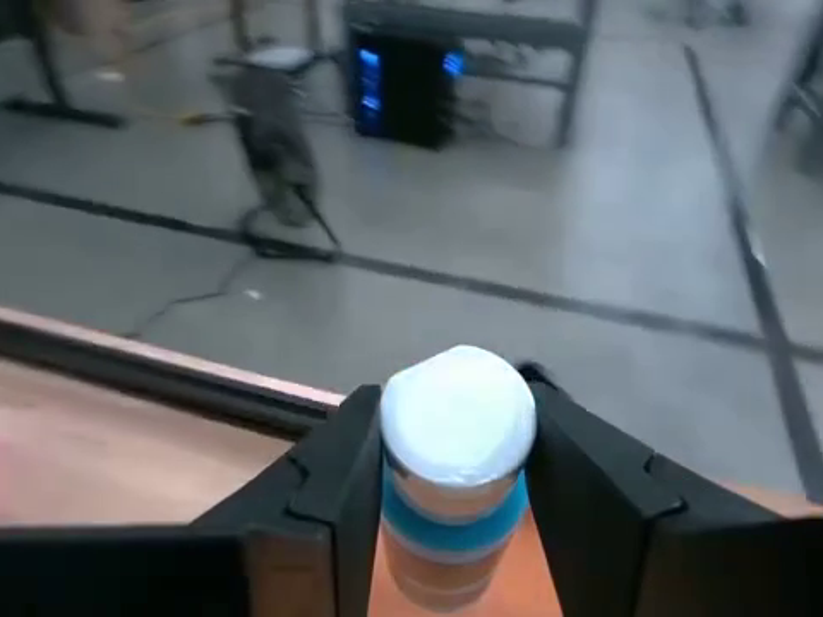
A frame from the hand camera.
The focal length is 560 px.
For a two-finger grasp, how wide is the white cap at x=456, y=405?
The white cap at x=456, y=405 has a width of 0.03 metres.
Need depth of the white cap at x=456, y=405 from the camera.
From the viewpoint of this photo, the white cap at x=456, y=405 is 0.09 metres away.
